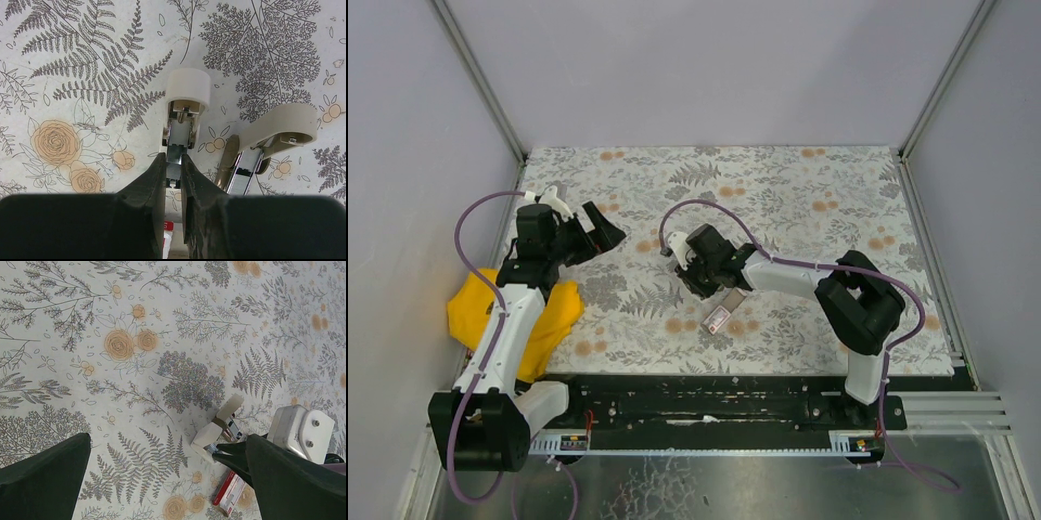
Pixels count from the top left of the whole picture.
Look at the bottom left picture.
Compared with the jaws, the carton @ (228, 493) is off to the right.
Measured from the fingertips, the stapler @ (217, 428) is eighteen centimetres away.
Along the gripper's pointing direction, the carton @ (228, 493) lies ahead of the fingertips by seven centimetres.
